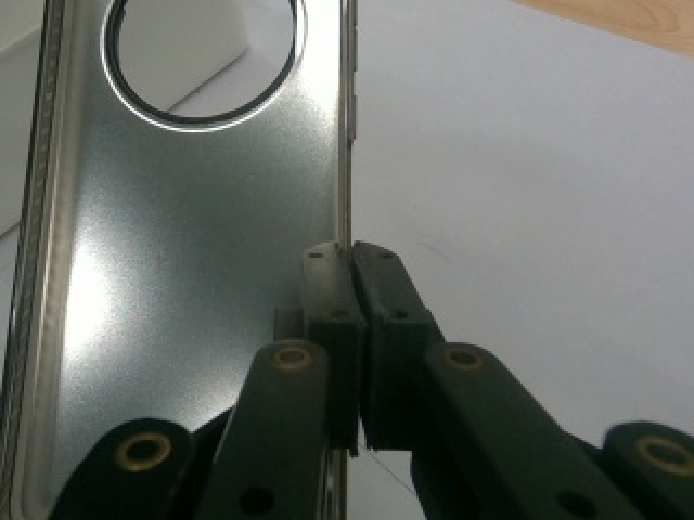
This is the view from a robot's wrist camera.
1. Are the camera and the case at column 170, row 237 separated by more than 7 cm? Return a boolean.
True
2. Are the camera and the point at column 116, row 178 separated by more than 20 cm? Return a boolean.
False
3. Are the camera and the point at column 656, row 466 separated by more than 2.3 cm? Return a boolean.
True
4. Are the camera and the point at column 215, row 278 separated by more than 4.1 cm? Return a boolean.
True
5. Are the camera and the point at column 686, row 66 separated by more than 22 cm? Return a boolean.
True
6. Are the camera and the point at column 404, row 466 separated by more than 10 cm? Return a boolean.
True
